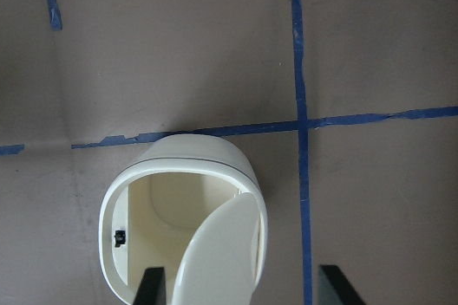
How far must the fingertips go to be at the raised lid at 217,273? 10.1 centimeters
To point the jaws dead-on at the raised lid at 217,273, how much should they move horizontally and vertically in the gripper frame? left 0.8 centimeters / down 3.7 centimeters
